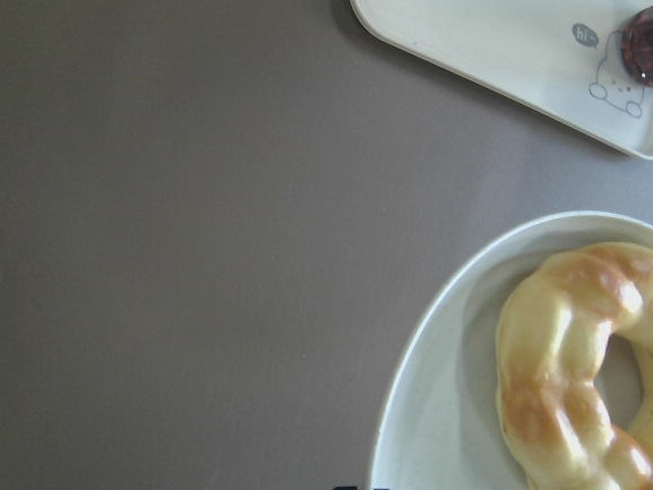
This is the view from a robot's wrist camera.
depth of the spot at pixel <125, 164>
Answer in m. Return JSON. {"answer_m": 0.299}
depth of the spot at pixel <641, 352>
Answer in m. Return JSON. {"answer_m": 0.201}
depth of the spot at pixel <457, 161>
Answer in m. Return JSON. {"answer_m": 0.380}
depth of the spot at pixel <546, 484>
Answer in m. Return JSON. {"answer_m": 0.177}
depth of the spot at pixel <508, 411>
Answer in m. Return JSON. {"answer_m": 0.179}
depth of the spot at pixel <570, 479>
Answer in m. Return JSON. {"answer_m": 0.173}
